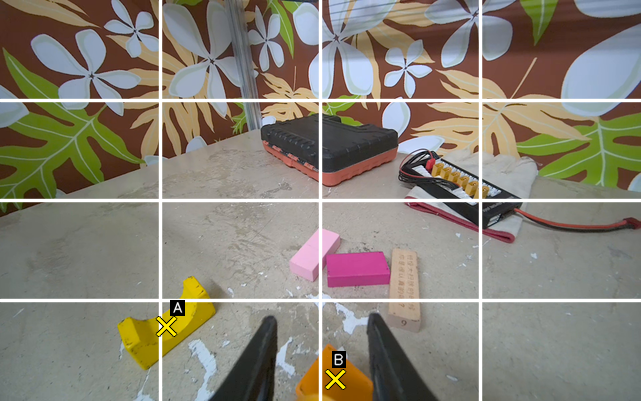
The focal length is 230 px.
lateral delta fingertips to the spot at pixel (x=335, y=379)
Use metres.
right by 0.009

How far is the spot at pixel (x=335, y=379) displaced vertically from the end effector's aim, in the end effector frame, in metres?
down by 0.045

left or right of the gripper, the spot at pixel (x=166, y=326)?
left

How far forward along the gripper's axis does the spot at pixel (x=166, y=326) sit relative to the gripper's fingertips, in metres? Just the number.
0.061

